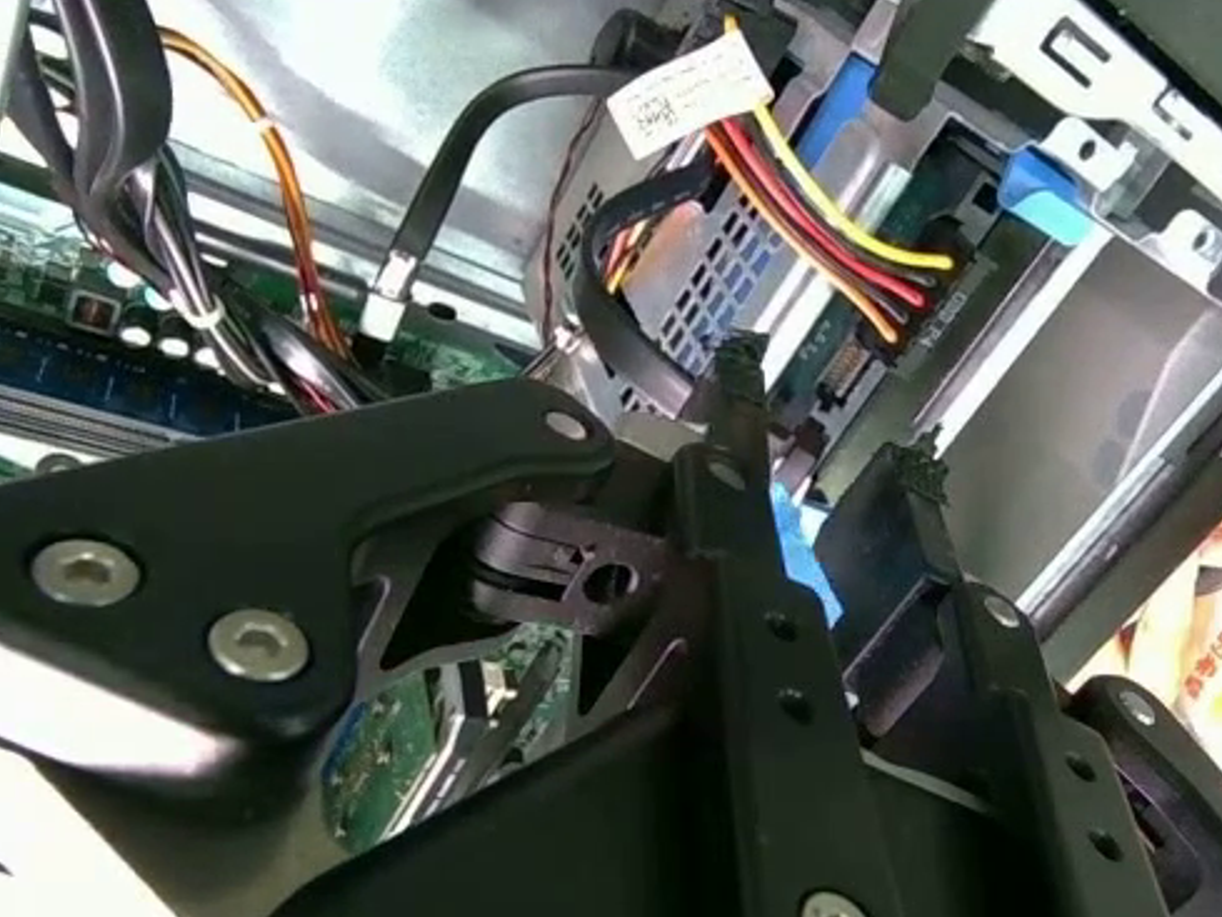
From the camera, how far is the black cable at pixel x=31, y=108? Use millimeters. approx. 160 millimeters
